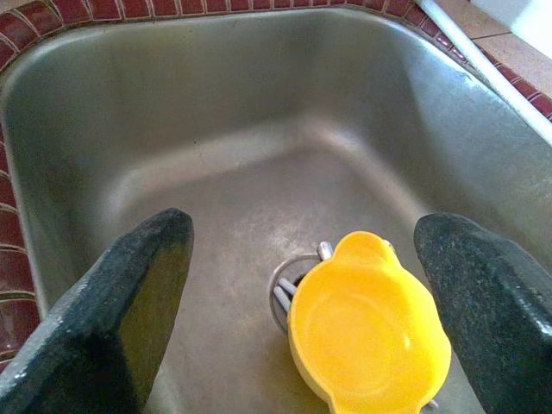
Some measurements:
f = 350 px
**Question:** Please verify whether the lens is less than 6 inches from the bowl at [366, 337].
**Answer:** No.

**Question:** I want the one farther from the camera, point [253, 329] or point [222, 231].
**Answer:** Point [222, 231].

**Question:** How far away does point [454, 296] sit from the point where this was shot (inches)? A rough figure will do.
**Answer:** ~3 inches.

**Question:** If you measured from the camera, would point [200, 312] or point [199, 116] be closer?
**Answer:** Point [200, 312].

**Question:** Tell me the distance from the viewpoint to point [144, 129]. Use inches. A rough figure will do.
**Answer:** ~11 inches.

**Question:** For this image, determine the depth of point [397, 151]. Use inches. A rough figure will do.
**Answer:** ~14 inches.

**Question:** Let me check the distance from the bowl at [366, 337] to point [454, 296]. Use inches. A rough figure will do.
**Answer:** ~7 inches.

